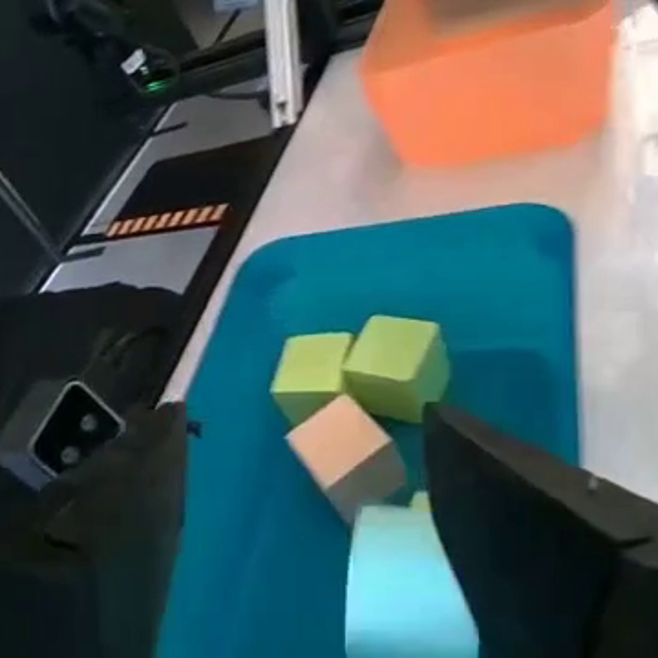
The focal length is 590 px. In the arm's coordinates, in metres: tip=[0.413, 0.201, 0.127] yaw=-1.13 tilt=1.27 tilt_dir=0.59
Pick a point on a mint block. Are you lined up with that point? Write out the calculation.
Mint block: at (408, 583)
Going straight down, the gripper lands at: (396, 583)
Error right in the image ≈ 0.004 m
Error up in the image ≈ 0.001 m
Image right, in the arm's axes = (cos(yaw), sin(yaw)) = (cos(-1.13), sin(-1.13)) = (0.427, -0.904)
Image up, in the arm's axes = (-sin(yaw), cos(yaw)) = (0.904, 0.427)
Move = error right · image right + error up · image up = 0.004 · (0.427, -0.904) + 0.001 · (0.904, 0.427) = (0.003, -0.003) m
Goal = tip + move = (0.413, 0.201) + (0.003, -0.003) = (0.416, 0.198) m
Length of the move = √(0.003² + (-0.003)²) = 0.004 m
Lined up (within 0.02 m)? 0.004 < 0.02, so yes
